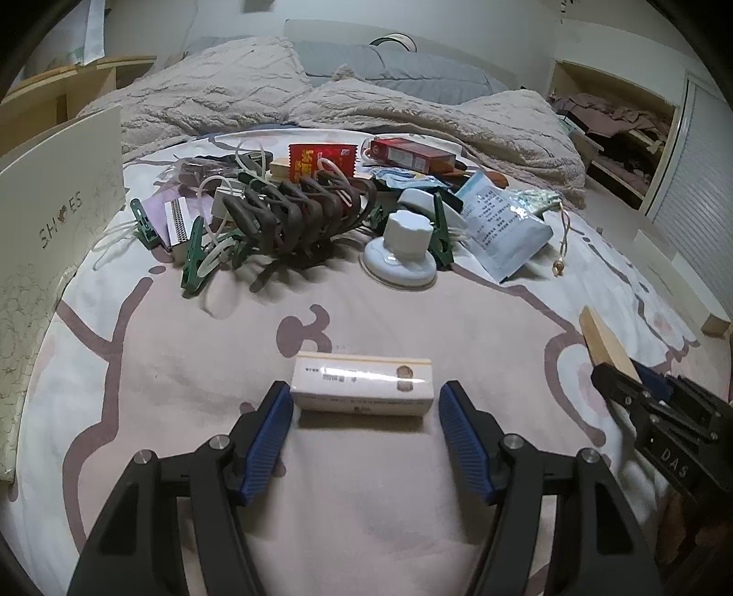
If the aim is to nudge the green clip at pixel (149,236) so it ends up nearer the red packet at pixel (303,154), should the gripper contact the green clip on its left or right side from the camera's perspective?
Answer: Left.
Suppose the picture is mirrored left-to-right. Is the green clip then to the right or left of the red packet at pixel (303,154)?
Answer: Right.
